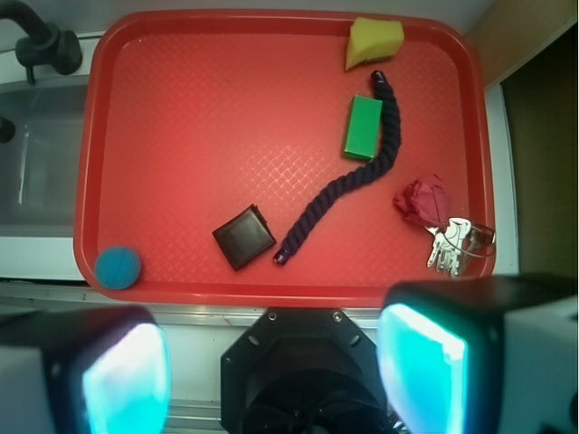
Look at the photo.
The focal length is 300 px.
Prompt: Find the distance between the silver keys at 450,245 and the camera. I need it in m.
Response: approx. 0.292 m

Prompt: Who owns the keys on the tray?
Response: I can't tell from the photo who owns the keys.

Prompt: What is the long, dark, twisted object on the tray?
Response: A piece of rope.

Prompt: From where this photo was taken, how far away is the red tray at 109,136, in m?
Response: approx. 0.315 m

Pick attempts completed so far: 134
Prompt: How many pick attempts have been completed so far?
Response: 134 pick attempts have been completed so far.

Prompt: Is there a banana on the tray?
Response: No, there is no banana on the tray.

